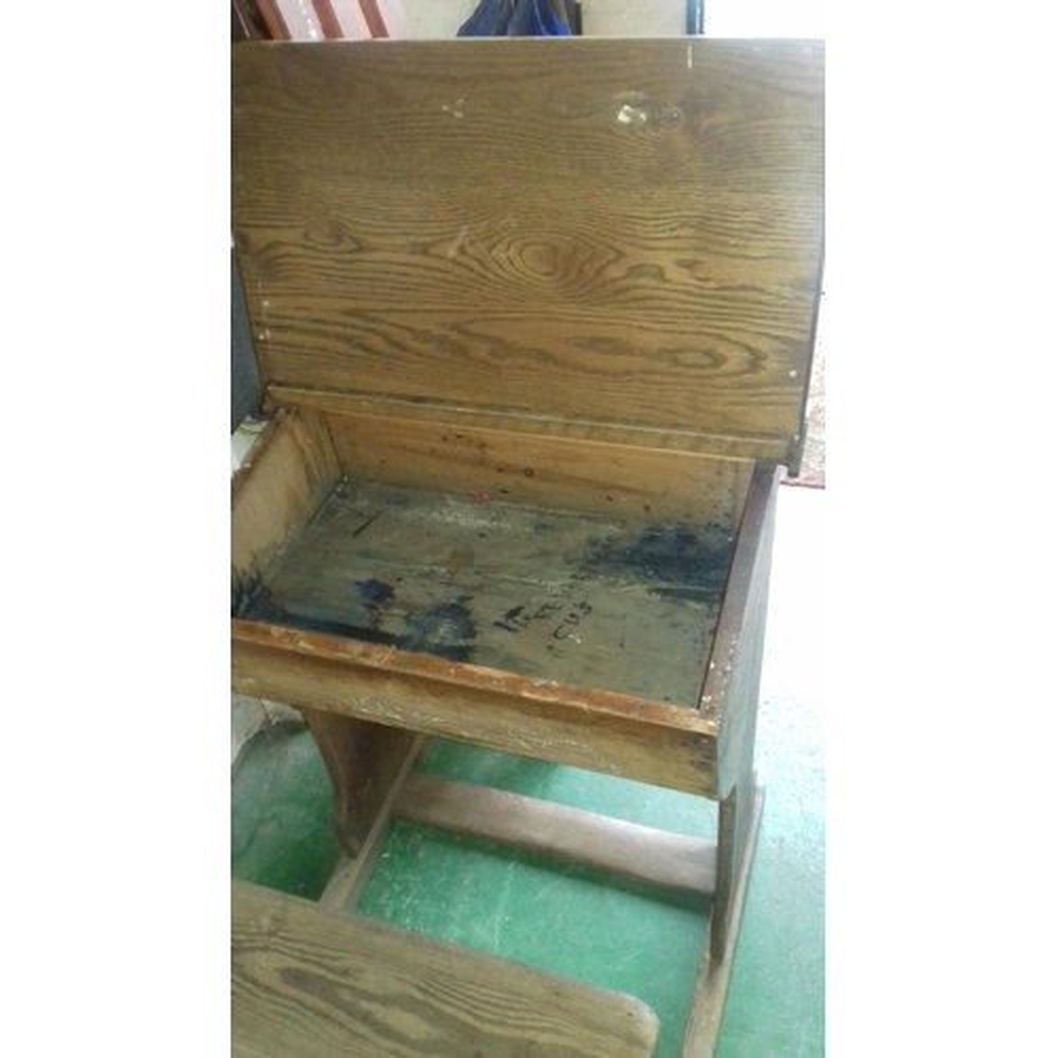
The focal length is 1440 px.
(1) Along whichever side is longest, how long is the oak desk lid at pixel (538, 225)?
Solution: My estimate is 2.0 ft.
